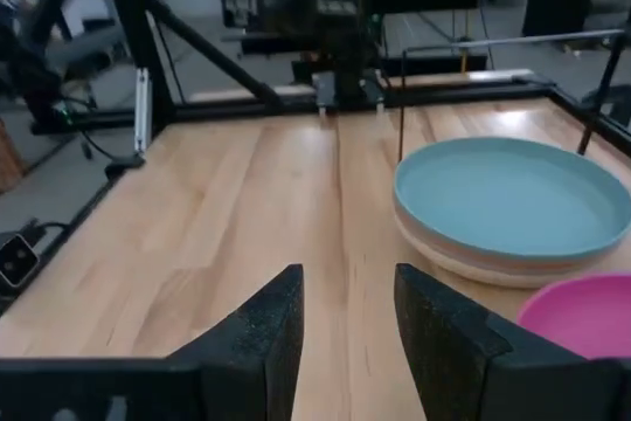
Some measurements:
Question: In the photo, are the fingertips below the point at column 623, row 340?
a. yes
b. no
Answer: b.

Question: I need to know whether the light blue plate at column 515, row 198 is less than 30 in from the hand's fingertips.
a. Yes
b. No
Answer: a.

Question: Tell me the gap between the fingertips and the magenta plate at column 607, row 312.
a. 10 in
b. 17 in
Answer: a.

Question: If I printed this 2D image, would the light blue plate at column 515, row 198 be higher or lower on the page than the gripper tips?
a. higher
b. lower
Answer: a.

